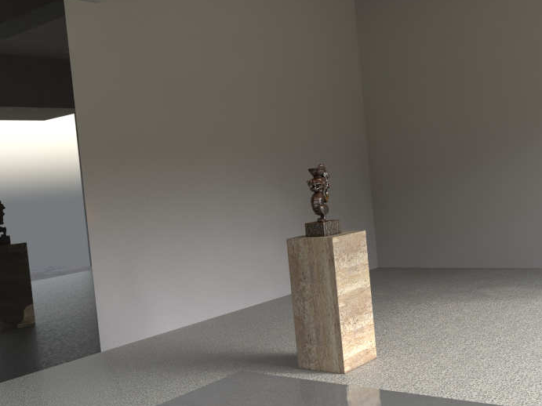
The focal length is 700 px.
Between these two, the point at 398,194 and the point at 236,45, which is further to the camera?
the point at 398,194

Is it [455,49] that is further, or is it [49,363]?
[455,49]

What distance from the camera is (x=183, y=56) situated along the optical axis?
5264mm

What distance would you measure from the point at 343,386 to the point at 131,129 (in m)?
2.43

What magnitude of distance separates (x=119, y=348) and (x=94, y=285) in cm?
46

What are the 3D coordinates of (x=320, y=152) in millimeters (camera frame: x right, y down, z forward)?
(468, -480, 6654)

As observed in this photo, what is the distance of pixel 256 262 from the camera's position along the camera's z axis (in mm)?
5818

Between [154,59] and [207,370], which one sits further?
[154,59]

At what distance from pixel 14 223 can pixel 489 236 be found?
4.40m

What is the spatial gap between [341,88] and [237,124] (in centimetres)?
170

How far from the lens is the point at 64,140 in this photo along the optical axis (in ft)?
14.4

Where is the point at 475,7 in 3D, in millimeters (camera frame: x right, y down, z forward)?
(1883, -1802, 6539)

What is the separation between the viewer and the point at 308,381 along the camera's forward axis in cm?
345

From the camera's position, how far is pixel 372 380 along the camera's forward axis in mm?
3378

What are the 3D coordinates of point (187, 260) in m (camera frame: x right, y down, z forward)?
(-0.63, 0.43, 5.17)

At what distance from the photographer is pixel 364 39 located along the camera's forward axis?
7268 millimetres

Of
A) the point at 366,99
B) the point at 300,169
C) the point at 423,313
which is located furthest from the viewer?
the point at 366,99

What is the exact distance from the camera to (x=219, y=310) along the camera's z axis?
5420mm

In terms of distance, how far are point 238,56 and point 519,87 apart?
2561mm

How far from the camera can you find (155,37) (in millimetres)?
5052

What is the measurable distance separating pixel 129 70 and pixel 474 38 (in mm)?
3412

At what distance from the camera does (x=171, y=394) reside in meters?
3.42

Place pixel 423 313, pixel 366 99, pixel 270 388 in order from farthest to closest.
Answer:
pixel 366 99 > pixel 423 313 > pixel 270 388
